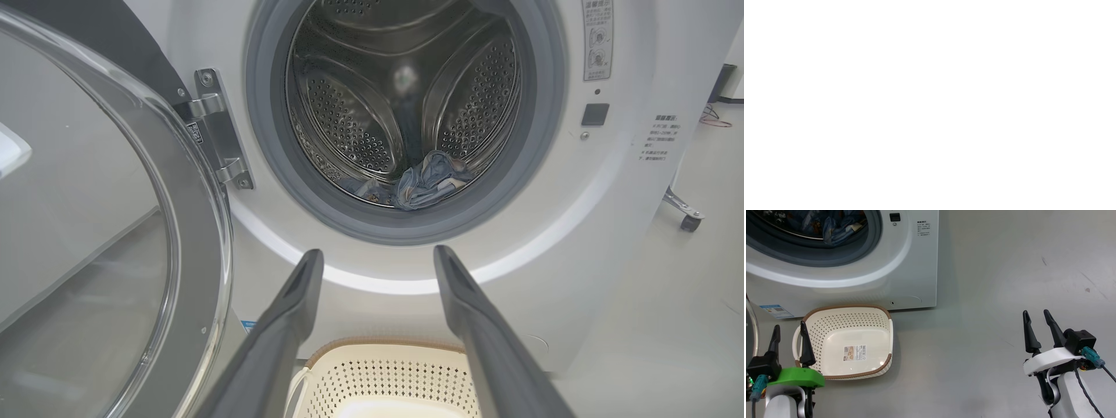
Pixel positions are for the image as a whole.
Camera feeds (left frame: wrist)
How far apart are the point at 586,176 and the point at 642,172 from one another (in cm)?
5.0

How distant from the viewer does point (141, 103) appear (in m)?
0.166

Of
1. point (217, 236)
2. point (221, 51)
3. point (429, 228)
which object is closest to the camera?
point (217, 236)

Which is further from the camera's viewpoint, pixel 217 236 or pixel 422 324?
pixel 422 324

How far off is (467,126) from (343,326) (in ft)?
1.666

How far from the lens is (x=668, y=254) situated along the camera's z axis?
2.779ft

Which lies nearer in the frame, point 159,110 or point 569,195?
point 159,110

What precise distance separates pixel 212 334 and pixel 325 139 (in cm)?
58.3

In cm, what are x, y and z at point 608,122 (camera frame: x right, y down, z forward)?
(24.4, -10.2, 28.5)

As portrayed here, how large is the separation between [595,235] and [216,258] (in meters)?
0.407

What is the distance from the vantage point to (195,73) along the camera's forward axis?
299mm

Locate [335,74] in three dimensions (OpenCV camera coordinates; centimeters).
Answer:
(-8.2, -32.9, 63.6)

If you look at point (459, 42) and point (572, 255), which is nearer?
point (572, 255)

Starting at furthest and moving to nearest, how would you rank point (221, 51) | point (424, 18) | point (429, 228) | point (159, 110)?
1. point (424, 18)
2. point (429, 228)
3. point (221, 51)
4. point (159, 110)

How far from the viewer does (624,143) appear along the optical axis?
0.285 meters

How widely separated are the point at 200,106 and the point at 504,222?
1.238 ft

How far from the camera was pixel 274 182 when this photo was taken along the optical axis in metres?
0.368

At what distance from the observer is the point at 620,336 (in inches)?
24.32

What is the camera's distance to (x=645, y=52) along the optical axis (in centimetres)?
24.5

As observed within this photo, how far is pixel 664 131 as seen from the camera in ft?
0.866

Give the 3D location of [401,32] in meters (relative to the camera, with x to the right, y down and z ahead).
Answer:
(0.059, -0.374, 0.559)

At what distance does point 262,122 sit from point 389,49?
385 mm

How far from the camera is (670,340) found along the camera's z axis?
23.72 inches
